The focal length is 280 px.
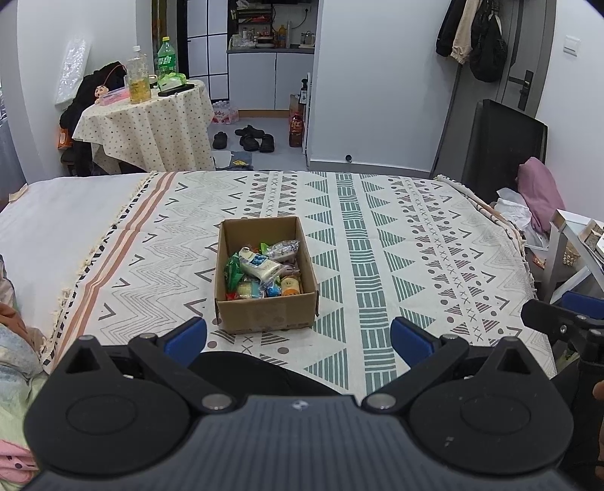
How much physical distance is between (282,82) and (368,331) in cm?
271.9

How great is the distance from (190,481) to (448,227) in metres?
0.81

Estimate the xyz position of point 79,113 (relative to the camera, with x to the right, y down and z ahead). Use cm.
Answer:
(-122.1, -76.7, 105.7)

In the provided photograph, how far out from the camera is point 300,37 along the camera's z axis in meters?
2.45

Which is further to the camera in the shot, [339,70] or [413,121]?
[413,121]

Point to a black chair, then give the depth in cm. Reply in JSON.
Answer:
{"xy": [502, 144], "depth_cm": 76.6}

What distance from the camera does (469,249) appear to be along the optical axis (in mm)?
643

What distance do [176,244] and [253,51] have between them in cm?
251.7

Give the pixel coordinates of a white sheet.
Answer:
(56, 218)

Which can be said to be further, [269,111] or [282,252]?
[269,111]

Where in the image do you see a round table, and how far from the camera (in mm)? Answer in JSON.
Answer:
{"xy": [151, 124], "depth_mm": 836}

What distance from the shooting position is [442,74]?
1360 mm

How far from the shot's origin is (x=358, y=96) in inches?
60.24

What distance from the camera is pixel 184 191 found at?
800 millimetres

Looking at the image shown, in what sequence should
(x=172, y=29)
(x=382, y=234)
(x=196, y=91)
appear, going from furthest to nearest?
(x=172, y=29) → (x=196, y=91) → (x=382, y=234)

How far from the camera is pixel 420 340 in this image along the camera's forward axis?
101mm

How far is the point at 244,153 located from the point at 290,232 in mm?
1648

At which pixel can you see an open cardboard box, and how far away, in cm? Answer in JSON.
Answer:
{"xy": [264, 317], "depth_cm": 42.3}

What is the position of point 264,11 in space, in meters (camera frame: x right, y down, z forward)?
(-0.379, -2.599, 2.197)

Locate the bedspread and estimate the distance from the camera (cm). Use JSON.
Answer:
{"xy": [415, 245], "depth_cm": 65.2}

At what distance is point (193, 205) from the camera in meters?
0.75

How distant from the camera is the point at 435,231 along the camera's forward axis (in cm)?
69.5
